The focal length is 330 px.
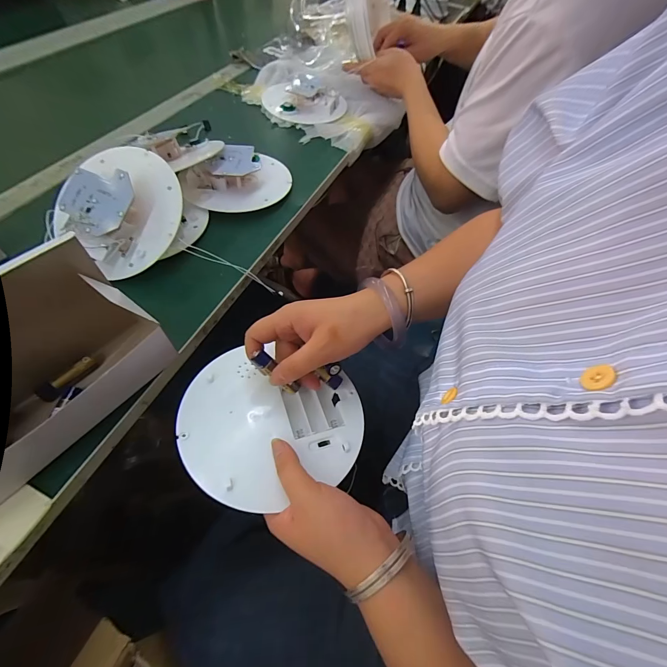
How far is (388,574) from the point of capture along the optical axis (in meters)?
0.204

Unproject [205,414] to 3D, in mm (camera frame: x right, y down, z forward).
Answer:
(-105, 66, 271)

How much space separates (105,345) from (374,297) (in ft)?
0.856

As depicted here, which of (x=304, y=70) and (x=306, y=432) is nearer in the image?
(x=306, y=432)

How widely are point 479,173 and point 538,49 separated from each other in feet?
0.445

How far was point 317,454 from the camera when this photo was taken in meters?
0.271

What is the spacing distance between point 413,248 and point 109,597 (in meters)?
0.706

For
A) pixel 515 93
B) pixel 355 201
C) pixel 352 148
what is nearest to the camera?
pixel 515 93

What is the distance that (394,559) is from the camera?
0.691 feet

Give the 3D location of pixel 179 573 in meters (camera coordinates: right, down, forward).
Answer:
(-0.192, 0.298, 0.411)

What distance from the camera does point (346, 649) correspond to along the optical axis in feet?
1.019

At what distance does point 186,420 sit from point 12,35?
109.1 centimetres

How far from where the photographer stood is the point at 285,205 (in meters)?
0.447

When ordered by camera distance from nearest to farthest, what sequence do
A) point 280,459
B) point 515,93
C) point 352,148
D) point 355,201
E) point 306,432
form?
point 280,459 < point 306,432 < point 515,93 < point 352,148 < point 355,201

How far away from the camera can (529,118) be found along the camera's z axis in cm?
25.7

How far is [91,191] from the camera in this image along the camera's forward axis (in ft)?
1.105

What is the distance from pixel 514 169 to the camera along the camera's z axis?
0.268 m

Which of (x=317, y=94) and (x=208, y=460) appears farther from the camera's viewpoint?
(x=317, y=94)

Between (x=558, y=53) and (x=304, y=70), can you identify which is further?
(x=304, y=70)

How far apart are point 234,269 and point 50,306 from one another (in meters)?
0.169

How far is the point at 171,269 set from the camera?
365 mm

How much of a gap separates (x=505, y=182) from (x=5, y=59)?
0.878 m

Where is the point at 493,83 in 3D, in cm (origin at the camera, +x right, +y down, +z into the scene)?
(19.0, -29.6, 39.3)
